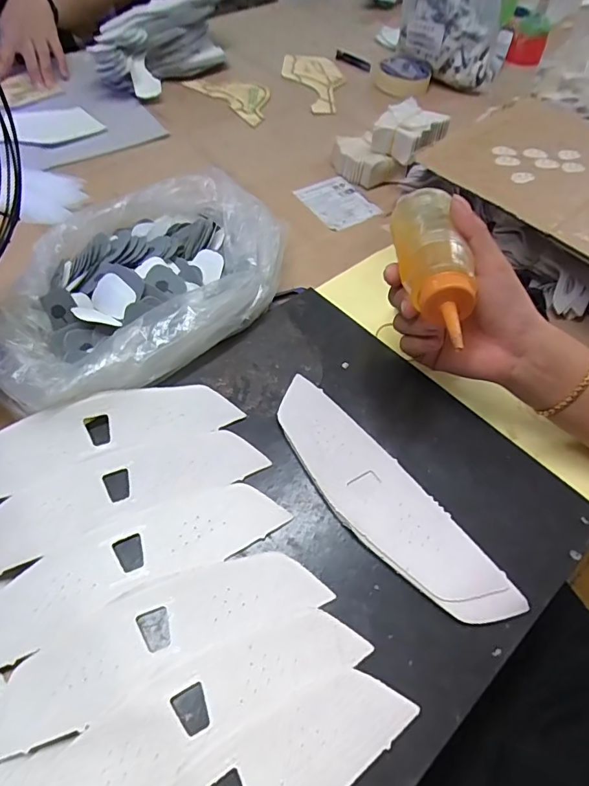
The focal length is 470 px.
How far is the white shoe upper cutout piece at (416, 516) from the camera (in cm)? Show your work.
Endpoints: (282, 400), (502, 621)
Physical size ≈ 21.9 cm
Apparent size = √((502 - 282)² + (621 - 400)²) = 312 px
Depth = focal length · physical size / apparent size = 470 · 21.9 / 312 = 33.0 cm
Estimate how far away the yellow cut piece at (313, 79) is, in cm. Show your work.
Endpoints: (286, 54), (335, 113)
Physical size ≈ 12.2 cm
Apparent size = √((335 - 286)² + (113 - 54)²) = 77 px
Depth = focal length · physical size / apparent size = 470 · 12.2 / 77 = 74.5 cm
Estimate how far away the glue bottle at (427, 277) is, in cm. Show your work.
Endpoints: (420, 189), (456, 349)
Physical size ≈ 11.4 cm
Apparent size = √((456 - 420)² + (349 - 189)²) = 164 px
Depth = focal length · physical size / apparent size = 470 · 11.4 / 164 = 32.7 cm
